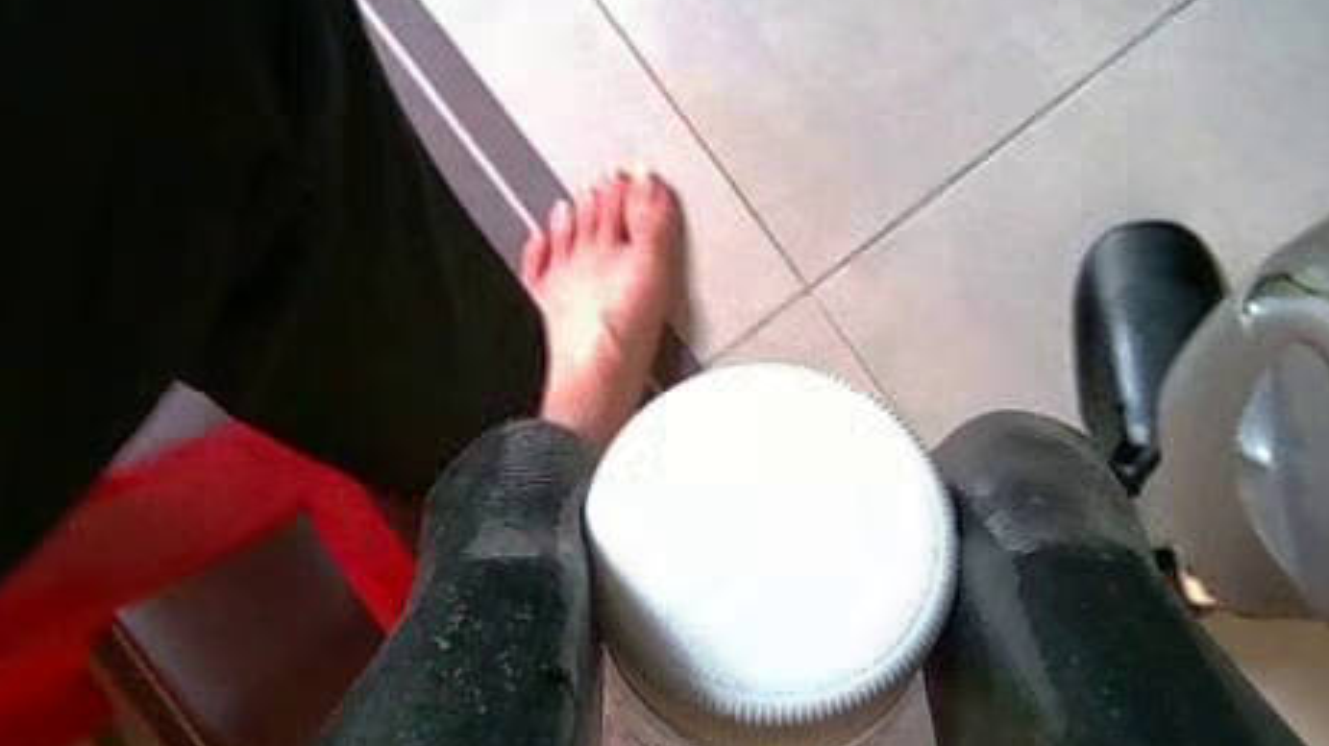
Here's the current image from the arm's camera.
Question: For a 60 millimeters opening, is the white cap narrow enough? (Y/N)
Answer: Y

